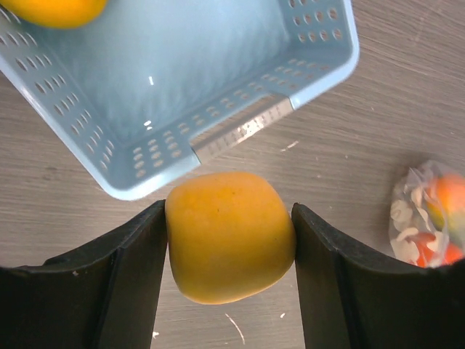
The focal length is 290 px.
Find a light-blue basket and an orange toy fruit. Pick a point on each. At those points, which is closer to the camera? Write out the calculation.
Light-blue basket: pixel (131, 86), depth ≈ 24.5 cm
Orange toy fruit: pixel (231, 234), depth ≈ 11.5 cm
Comparison: 11.5 < 24.5
Answer: orange toy fruit
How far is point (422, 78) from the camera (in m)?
0.342
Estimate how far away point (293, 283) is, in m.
0.412
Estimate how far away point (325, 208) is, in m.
0.373
